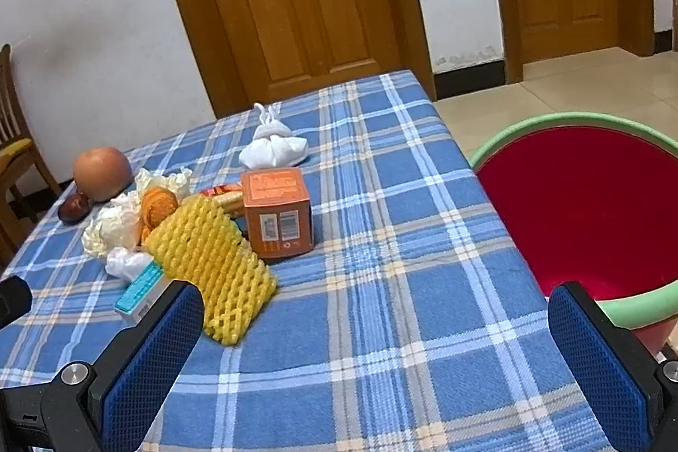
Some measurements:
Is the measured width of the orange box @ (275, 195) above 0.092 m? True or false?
false
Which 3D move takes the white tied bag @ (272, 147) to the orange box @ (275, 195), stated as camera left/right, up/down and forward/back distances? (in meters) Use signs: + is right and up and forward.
(+0.033, -0.037, -0.115)
